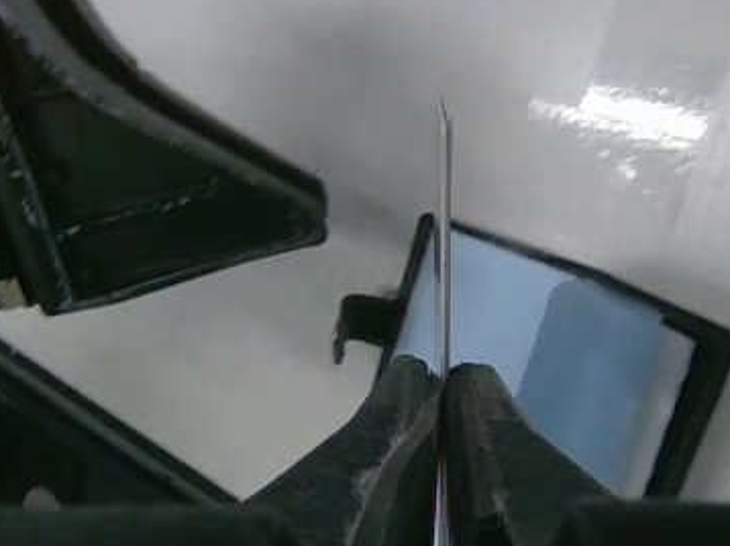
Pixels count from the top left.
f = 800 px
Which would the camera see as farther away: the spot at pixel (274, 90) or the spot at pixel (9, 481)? the spot at pixel (9, 481)
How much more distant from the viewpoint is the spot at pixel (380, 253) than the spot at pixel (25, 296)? ~102mm
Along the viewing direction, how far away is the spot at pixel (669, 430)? ~218mm
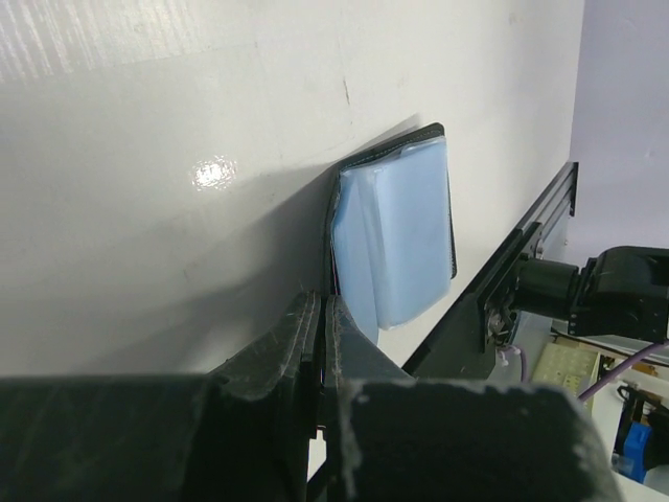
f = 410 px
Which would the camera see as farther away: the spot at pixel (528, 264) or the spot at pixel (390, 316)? the spot at pixel (528, 264)
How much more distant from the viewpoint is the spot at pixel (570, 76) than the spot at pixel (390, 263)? ~325mm
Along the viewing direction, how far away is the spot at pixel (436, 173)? ~215mm
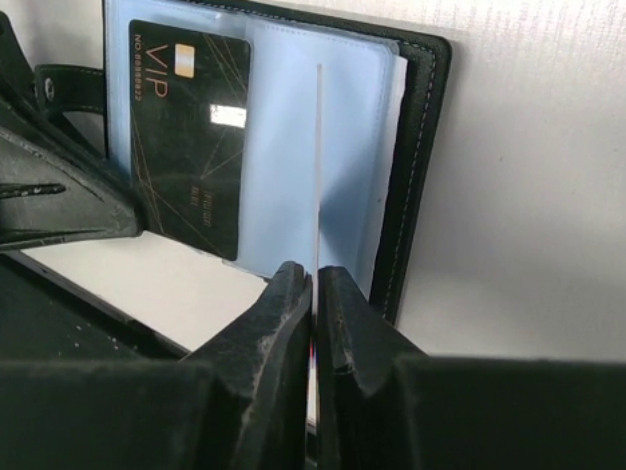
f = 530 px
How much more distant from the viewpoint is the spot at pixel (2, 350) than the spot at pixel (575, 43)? ~269mm
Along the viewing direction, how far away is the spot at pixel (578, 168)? ~138mm
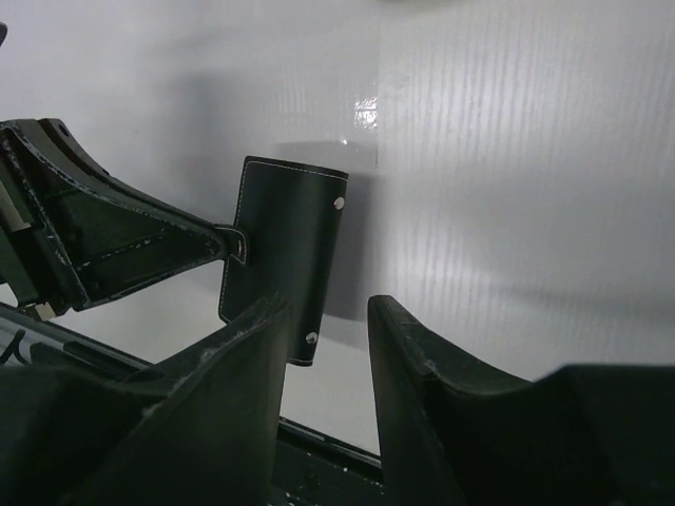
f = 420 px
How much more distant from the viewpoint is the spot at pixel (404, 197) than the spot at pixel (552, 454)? ~195mm
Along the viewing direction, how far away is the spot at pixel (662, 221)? ~173mm
